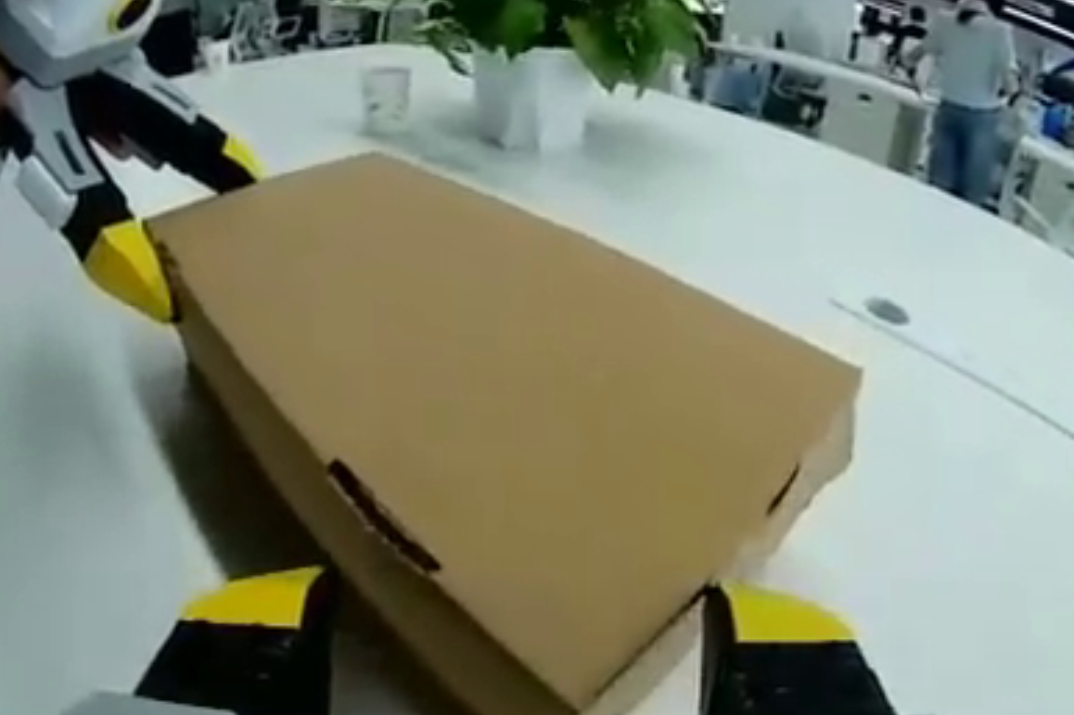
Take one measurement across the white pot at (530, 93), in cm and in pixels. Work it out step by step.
Physical size ~ 14.2 cm
Opposite edges: (477, 107), (593, 96)
Size in the image = sqrt((593 - 477)**2 + (107 - 96)**2) = 117 px
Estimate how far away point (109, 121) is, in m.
0.248
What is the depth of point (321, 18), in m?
5.159
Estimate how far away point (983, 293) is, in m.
0.456
